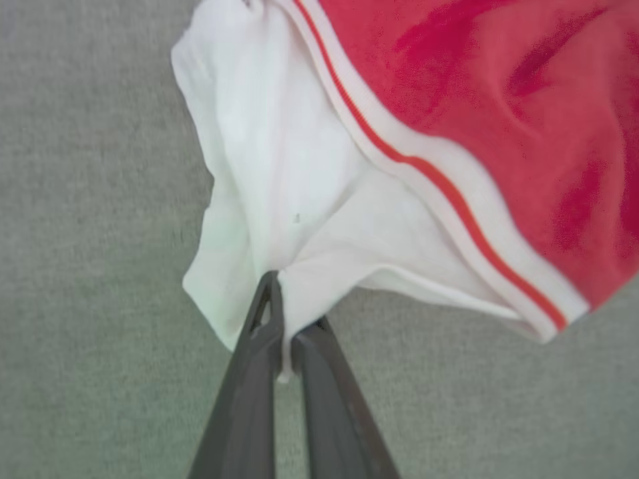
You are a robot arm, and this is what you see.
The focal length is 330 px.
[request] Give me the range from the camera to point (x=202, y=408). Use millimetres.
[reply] Around 124 millimetres.
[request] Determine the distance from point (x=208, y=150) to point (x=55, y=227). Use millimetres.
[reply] My estimate is 68 millimetres.
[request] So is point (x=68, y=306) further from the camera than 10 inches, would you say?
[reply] no
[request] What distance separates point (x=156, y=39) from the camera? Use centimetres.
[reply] Approximately 13.3 centimetres.
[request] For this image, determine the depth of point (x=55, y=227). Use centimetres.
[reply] Estimated at 11.9 centimetres.
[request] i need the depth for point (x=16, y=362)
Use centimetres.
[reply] 11.4 centimetres, roughly.
